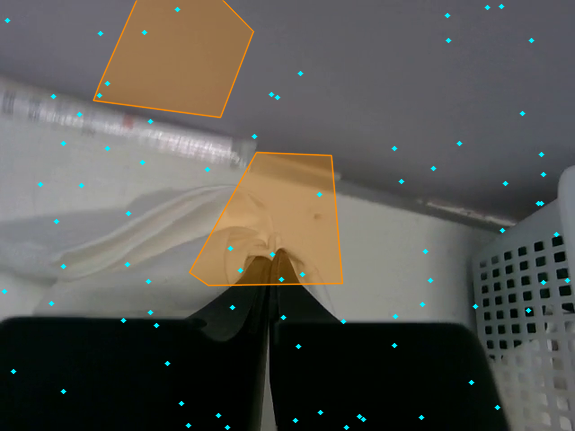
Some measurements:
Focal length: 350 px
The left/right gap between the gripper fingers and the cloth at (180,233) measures 5.9 centimeters left.
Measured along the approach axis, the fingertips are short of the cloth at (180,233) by 4.7 centimeters.
